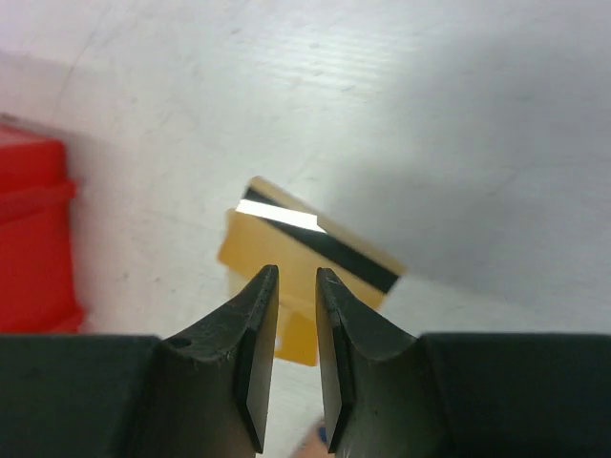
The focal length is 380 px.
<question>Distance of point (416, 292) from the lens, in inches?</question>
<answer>7.0</answer>
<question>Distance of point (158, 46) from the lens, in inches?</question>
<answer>6.9</answer>
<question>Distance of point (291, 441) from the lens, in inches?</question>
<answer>9.2</answer>
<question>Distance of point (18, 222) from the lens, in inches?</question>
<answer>7.6</answer>
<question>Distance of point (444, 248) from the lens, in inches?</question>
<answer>6.6</answer>
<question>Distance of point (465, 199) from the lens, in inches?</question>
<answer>6.2</answer>
